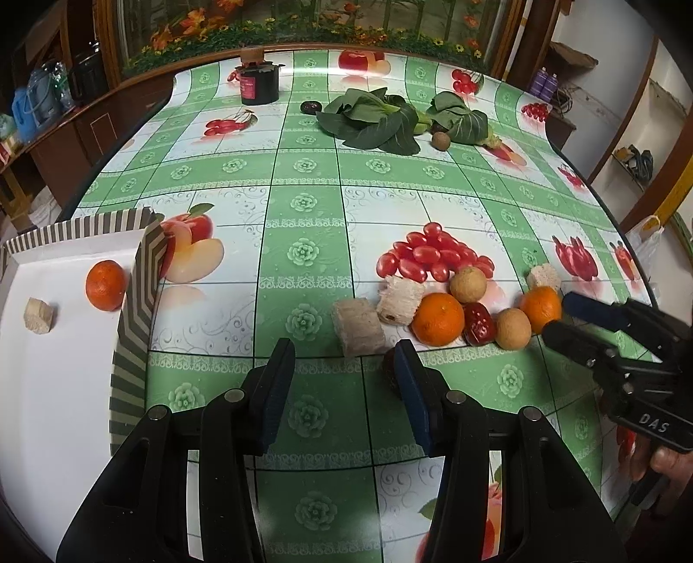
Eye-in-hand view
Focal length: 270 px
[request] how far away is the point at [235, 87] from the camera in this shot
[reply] 13.3 inches.
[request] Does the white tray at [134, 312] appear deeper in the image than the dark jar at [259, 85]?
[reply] No.
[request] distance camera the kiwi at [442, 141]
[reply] 10.3 inches.
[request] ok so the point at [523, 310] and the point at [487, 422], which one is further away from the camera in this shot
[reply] The point at [523, 310].
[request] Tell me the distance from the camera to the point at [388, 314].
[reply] 5.5 inches.
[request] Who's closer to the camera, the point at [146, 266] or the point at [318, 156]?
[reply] The point at [146, 266].
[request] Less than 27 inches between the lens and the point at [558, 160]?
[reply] Yes.
